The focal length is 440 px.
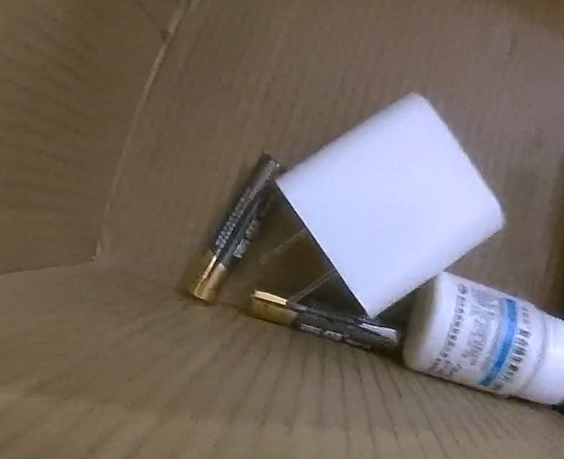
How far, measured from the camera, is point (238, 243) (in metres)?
0.118

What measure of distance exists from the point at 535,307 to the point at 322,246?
2.29 inches

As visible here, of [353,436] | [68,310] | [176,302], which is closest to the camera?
[353,436]

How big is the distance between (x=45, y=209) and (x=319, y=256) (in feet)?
0.242

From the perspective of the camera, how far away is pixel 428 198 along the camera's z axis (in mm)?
94

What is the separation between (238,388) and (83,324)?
32 millimetres

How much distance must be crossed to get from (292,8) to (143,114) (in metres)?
0.054

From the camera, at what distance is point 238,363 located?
0.261ft

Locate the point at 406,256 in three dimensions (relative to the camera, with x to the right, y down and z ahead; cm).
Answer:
(2.7, 0.5, 9.4)

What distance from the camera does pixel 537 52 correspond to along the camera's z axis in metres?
0.116

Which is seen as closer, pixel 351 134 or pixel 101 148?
pixel 351 134

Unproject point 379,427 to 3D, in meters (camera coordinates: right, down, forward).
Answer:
(0.015, 0.031, 0.064)

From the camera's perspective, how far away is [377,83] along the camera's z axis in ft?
0.394

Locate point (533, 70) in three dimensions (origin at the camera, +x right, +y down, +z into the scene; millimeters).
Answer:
(75, -53, 115)

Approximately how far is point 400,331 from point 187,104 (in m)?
0.087

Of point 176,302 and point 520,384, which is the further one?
point 176,302

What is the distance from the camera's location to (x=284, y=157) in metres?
0.121

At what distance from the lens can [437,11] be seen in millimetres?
120

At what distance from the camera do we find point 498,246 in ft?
0.366

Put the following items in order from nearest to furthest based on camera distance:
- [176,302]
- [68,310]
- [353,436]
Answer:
[353,436] < [68,310] < [176,302]

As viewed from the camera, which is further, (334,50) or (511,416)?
(334,50)

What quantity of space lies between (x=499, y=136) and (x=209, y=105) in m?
0.083

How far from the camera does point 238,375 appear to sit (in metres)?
0.073
